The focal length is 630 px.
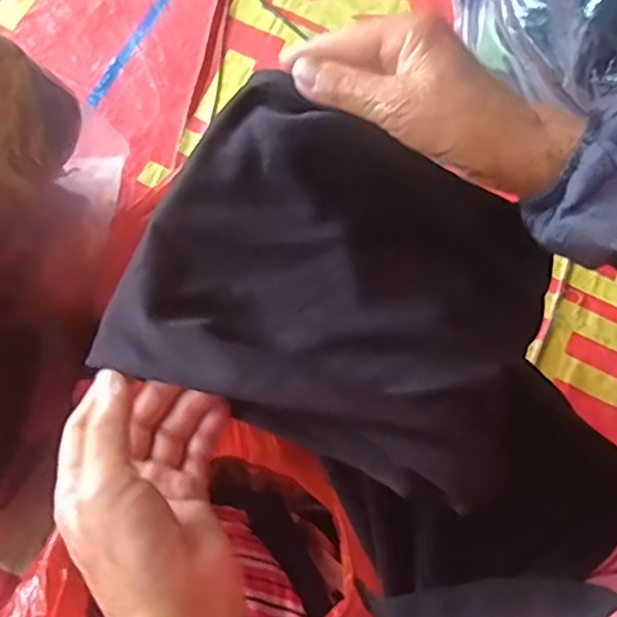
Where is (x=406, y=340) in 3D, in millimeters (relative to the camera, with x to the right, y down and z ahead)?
(51, 16, 326)

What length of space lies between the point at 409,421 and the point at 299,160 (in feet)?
0.500

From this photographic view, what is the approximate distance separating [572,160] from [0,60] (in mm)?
549

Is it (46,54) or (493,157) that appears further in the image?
(46,54)

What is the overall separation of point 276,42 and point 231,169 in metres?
0.714

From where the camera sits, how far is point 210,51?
98.0cm

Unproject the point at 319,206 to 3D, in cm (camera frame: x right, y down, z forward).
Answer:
(0.6, -5.6, 34.8)

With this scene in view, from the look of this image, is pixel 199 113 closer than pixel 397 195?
No

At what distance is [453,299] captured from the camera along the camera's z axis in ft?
1.165

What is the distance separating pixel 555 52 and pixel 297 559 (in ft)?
1.951

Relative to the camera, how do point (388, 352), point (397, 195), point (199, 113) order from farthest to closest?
point (199, 113)
point (397, 195)
point (388, 352)

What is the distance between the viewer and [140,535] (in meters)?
0.264

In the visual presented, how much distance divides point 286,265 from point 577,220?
14.9cm

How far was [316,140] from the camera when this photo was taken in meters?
0.348

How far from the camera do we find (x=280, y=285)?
34.1 centimetres

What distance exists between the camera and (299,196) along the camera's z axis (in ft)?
1.143

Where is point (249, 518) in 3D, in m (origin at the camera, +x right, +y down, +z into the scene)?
(-0.058, 0.209, 0.641)

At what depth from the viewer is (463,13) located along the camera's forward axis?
0.975 meters

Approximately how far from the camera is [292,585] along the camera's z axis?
613 millimetres

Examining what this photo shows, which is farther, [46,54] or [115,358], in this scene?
[46,54]

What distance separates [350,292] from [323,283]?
1.6 cm

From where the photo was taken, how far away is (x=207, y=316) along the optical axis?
0.330m

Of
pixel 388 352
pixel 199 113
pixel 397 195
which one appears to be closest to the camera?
pixel 388 352
